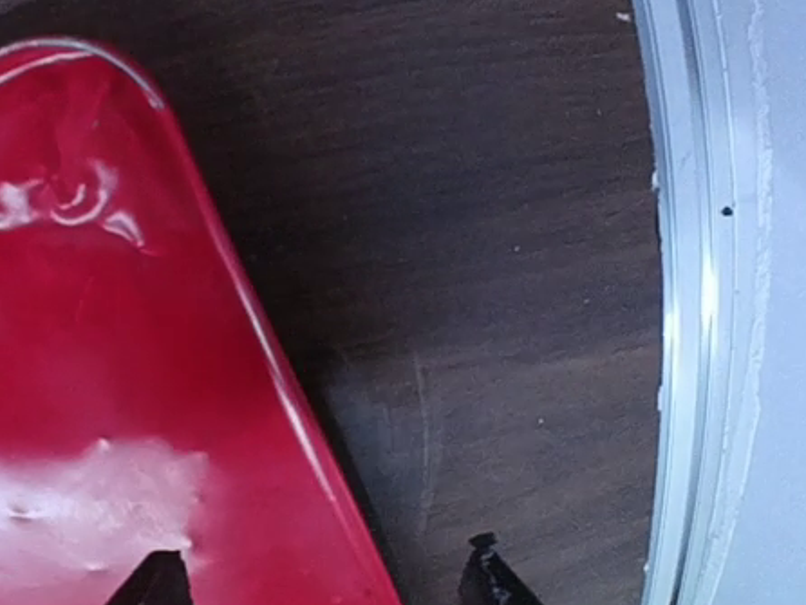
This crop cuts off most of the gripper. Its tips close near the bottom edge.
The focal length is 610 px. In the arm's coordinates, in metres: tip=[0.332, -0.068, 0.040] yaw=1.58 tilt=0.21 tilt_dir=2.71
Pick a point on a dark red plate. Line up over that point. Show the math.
Dark red plate: at (8, 378)
Where the gripper would land: (309, 487)
Offset right in the picture: about -0.059 m
Offset up in the picture: about 0.027 m
Picture right, in the arm's axes = (cos(yaw), sin(yaw)) = (cos(1.58), sin(1.58)) = (-0.009, 1.000)
Picture up, in the arm's axes = (-sin(yaw), cos(yaw)) = (-1.000, -0.009)
Move = offset right * picture right + offset up * picture up = -0.059 * (-0.009, 1.000) + 0.027 * (-1.000, -0.009) = (-0.026, -0.059) m
Target = tip + move = (0.332, -0.068) + (-0.026, -0.059) = (0.306, -0.127) m
Length of the move = sqrt((-0.026)^2 + (-0.059)^2) = 0.064 m
Already lined up (within 0.02 m)? 0.064 >= 0.02, so no
